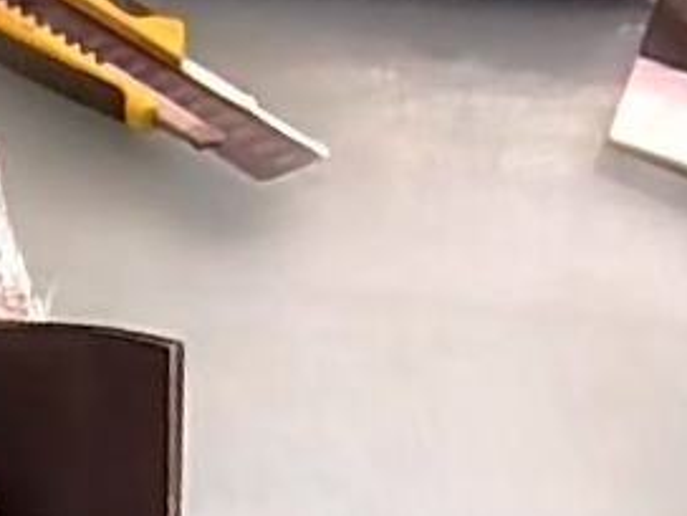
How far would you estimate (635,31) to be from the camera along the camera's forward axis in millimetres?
424

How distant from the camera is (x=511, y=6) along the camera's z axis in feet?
1.40

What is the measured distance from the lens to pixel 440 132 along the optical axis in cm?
41.5

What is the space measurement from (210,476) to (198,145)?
0.09 metres

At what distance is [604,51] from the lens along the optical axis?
16.66 inches

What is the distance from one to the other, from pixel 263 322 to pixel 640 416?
0.10 meters

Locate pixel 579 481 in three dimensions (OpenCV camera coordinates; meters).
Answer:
(0.060, 0.056, 0.377)

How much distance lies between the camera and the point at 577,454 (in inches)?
15.00

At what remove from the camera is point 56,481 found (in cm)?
26.4

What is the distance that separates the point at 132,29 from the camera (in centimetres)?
40.0

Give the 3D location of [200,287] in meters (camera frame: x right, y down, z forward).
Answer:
(-0.038, 0.008, 0.396)

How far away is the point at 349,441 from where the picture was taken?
0.38 m

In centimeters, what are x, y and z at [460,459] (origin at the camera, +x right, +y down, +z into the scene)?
(3.0, 5.1, 37.8)

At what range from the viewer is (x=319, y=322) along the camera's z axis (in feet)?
1.28
